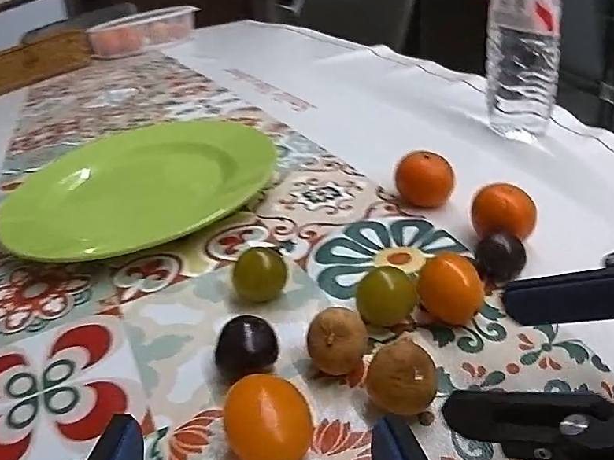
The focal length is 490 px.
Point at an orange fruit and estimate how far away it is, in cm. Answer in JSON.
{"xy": [268, 424], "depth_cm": 15.8}
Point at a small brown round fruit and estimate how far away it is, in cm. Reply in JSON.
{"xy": [334, 335], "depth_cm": 18.9}
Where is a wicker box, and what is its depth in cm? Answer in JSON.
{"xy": [63, 51], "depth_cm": 90.6}
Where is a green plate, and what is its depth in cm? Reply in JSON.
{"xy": [137, 189], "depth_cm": 35.6}
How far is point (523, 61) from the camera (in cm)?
32.7
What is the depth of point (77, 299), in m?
0.266
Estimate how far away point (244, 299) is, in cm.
24.6
